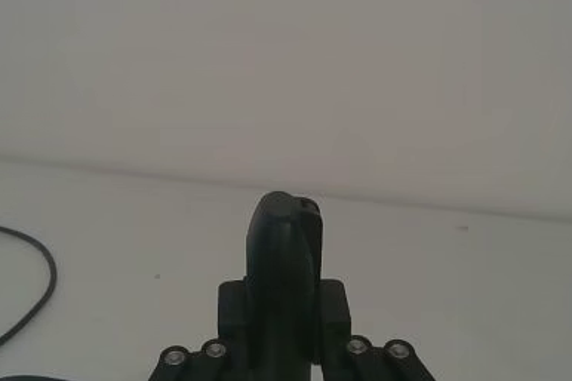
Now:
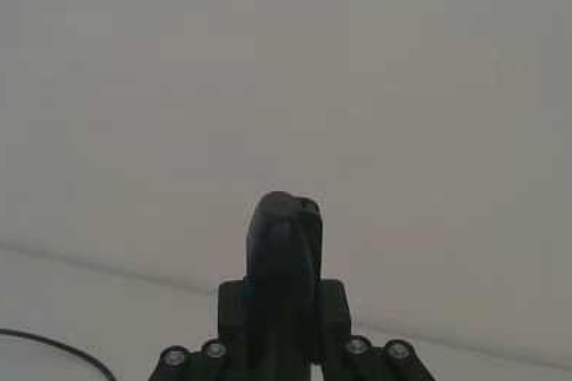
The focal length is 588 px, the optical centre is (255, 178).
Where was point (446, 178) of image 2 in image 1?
[344, 50]
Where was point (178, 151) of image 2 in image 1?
[90, 37]
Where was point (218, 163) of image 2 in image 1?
[130, 47]
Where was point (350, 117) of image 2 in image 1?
out of view
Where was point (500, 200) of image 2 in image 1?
[391, 68]
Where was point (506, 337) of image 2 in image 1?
[399, 192]
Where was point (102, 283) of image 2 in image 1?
[24, 173]
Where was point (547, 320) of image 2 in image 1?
[433, 174]
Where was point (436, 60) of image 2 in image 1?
out of view
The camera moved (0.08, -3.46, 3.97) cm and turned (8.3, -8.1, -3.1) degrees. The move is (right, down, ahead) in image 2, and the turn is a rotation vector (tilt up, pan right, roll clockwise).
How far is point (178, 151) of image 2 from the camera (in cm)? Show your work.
Match in image 1: (90, 37)
Lens distortion: small
Without the rotation = (90, 37) rotated by (-8.3, 8.1, 3.1) degrees = (185, 121)
Disparity in y = 121 - 151 = -30 px
Pixels from centre = 121 - 178 = -57 px
Depth = (focal length * move down - pixels from centre * move ahead) / disparity = (588 * (-3.46) - (-57) * 3.97) / (-30) = (-2034.48 - (-226.29)) / (-30) = -1808.19 / (-30) = 60.3 cm
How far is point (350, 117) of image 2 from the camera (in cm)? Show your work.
Match in image 1: out of view, so can't triangulate
Depth ≈ 52.0 cm
